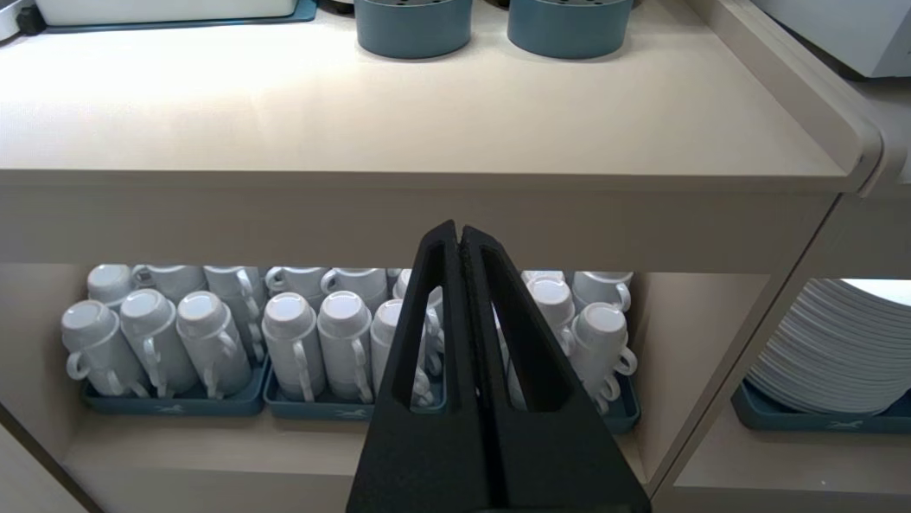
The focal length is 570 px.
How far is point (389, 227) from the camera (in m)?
0.443
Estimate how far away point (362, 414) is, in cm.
81.1
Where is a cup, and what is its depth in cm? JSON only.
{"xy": [104, 362], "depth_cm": 76.8}
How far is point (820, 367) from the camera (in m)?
0.748
